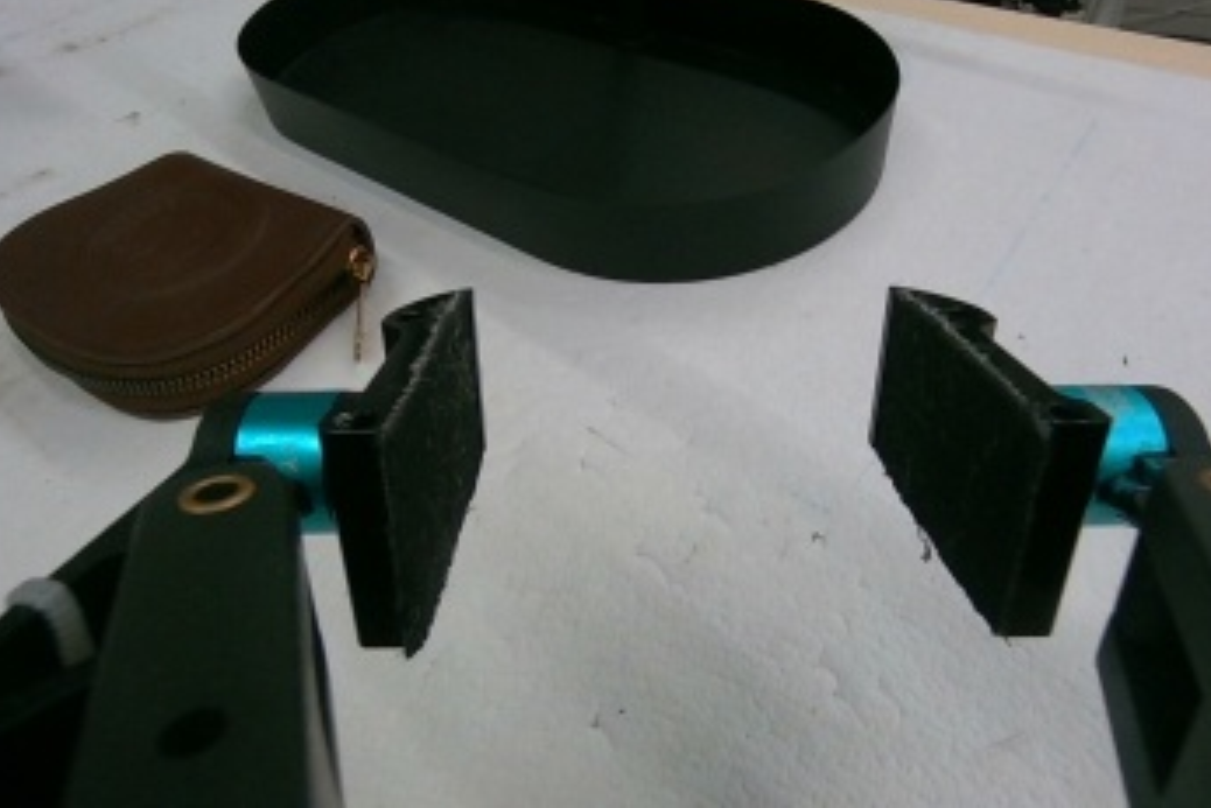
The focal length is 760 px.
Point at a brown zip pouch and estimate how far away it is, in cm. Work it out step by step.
Location: (173, 278)
Edges: (31, 351), (340, 211)
Size in pixels = sqrt((340 - 31)**2 + (351 - 211)**2) = 339 px
Physical size ~ 9.5 cm
Depth = focal length * physical size / size in pixels = 760 * 9.5 / 339 = 21.3 cm
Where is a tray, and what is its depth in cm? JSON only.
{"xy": [631, 117], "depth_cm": 30.8}
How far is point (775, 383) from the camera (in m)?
0.205
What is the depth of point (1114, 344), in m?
0.202
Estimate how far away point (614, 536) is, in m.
0.178
